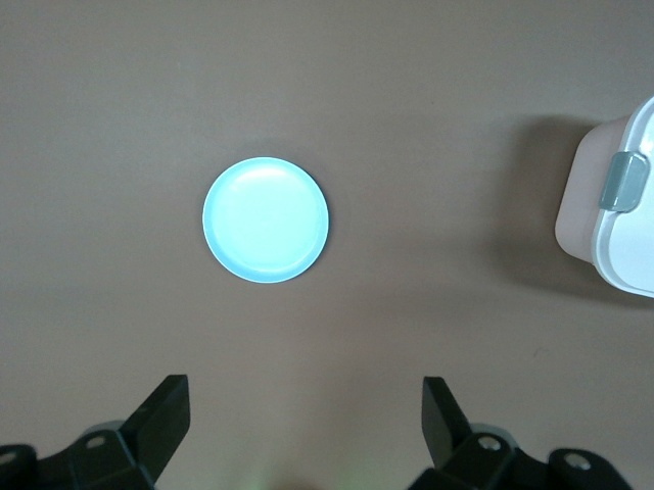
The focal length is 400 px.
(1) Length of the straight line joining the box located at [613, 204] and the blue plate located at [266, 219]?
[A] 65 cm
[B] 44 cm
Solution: B
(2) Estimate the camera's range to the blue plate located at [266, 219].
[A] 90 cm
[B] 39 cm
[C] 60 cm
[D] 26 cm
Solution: C
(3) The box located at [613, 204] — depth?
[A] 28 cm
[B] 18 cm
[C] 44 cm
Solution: C
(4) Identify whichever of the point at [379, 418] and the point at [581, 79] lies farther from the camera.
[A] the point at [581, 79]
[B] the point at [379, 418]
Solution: B
